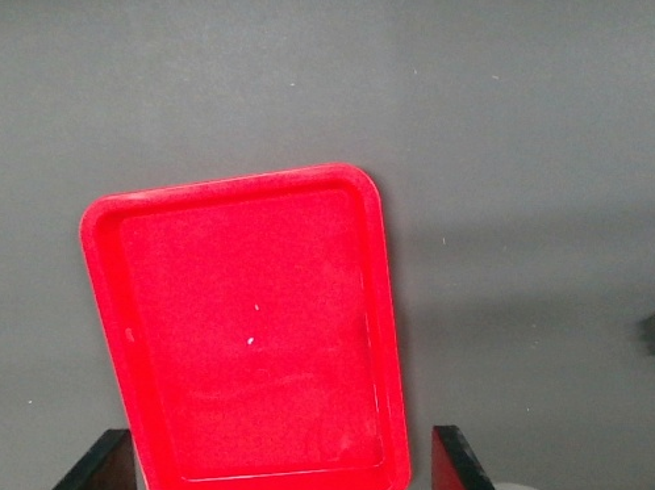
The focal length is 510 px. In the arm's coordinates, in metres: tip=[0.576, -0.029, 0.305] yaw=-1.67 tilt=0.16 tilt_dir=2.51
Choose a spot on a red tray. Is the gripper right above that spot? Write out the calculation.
Red tray: at (249, 368)
Where the gripper would land: (333, 261)
Error right in the picture: about -0.084 m
Error up in the picture: about -0.109 m
Picture right, in the arm's axes = (cos(yaw), sin(yaw)) = (cos(-1.67), sin(-1.67)) = (-0.099, -0.995)
Picture up, in the arm's axes = (-sin(yaw), cos(yaw)) = (0.995, -0.099)
Move = error right * picture right + error up * picture up = -0.084 * (-0.099, -0.995) + (-0.109) * (0.995, -0.099) = (-0.100, 0.094) m
Goal = tip + move = (0.576, -0.029) + (-0.100, 0.094) = (0.476, 0.065) m
Length of the move = sqrt((-0.100)^2 + 0.094^2) = 0.137 m
Lined up (within 0.02 m)? 0.137 >= 0.02, so no
